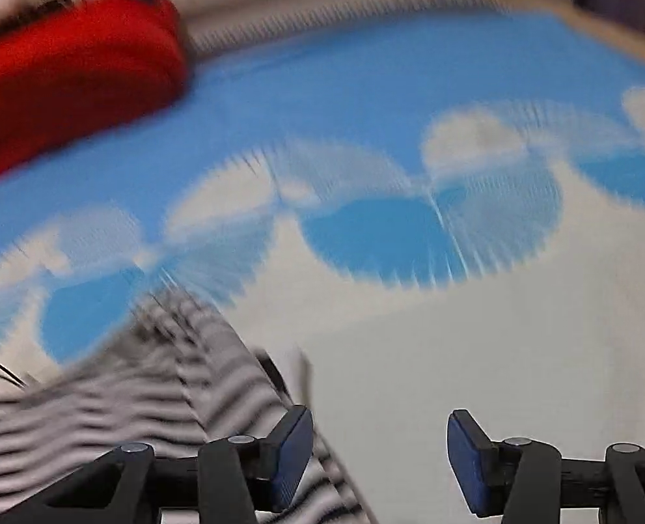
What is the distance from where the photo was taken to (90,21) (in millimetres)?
769

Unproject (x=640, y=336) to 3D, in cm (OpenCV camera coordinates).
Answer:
(22.3, 5.0, 29.0)

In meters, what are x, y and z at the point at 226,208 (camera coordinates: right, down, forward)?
(-0.107, -0.059, 0.530)

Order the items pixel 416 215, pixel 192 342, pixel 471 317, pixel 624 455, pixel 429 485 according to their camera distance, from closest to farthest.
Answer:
pixel 624 455, pixel 429 485, pixel 192 342, pixel 471 317, pixel 416 215

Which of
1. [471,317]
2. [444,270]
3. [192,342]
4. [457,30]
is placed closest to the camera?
[192,342]

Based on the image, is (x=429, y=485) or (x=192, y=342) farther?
(x=192, y=342)

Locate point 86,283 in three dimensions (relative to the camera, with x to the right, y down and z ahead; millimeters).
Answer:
(-257, 18, 486)

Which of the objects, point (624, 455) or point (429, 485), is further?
point (429, 485)

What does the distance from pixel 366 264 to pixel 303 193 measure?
0.477 feet

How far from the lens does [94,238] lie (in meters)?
0.555

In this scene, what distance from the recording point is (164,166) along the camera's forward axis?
0.660m

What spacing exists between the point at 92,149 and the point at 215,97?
241 mm

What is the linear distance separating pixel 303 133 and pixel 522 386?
18.18 inches

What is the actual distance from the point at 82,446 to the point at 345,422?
0.166 metres

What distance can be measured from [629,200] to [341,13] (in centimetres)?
102.8

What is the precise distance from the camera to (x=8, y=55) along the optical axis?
2.321ft

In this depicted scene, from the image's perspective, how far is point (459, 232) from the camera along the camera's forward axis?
1.375ft

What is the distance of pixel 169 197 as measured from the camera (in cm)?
58.1

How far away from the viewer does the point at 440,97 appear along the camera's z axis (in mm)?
659

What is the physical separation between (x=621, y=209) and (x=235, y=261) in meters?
0.371

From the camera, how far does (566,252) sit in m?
0.373

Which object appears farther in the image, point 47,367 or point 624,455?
point 47,367

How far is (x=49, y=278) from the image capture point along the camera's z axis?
0.512m
